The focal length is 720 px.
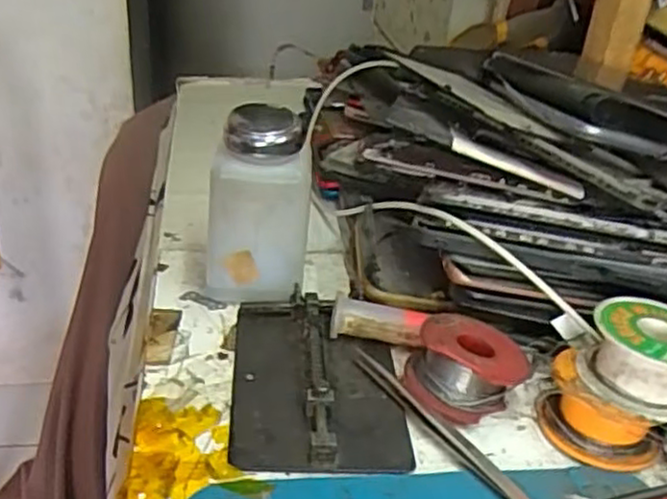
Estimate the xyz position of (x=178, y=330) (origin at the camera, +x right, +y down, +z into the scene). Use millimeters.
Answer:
(-82, 43, 373)

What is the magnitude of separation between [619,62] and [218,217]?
0.30 meters

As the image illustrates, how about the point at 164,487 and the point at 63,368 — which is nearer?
the point at 164,487

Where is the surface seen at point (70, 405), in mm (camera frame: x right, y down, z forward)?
(-474, 282, 1259)

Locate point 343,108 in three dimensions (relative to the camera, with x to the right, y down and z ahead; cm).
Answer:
(0.8, -12.1, 62.7)

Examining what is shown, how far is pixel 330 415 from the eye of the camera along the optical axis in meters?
0.32

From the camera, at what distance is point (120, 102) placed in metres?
1.40

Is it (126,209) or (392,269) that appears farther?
(126,209)

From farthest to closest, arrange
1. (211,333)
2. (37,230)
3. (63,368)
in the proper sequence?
(37,230) → (63,368) → (211,333)

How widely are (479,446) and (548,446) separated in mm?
33

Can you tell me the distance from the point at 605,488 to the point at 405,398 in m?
0.09

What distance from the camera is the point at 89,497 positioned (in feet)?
3.92

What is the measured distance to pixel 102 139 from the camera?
56.39 inches

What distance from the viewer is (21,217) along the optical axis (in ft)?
4.96

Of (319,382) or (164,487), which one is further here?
(319,382)

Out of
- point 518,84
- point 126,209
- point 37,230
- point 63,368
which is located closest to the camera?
point 518,84

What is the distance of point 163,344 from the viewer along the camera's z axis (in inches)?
14.36

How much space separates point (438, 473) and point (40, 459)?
4.097 feet

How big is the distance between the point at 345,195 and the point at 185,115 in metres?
0.30

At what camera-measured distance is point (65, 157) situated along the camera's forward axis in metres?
1.46

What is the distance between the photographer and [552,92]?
43.8 cm

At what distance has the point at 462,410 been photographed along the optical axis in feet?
1.08

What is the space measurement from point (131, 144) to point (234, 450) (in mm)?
935
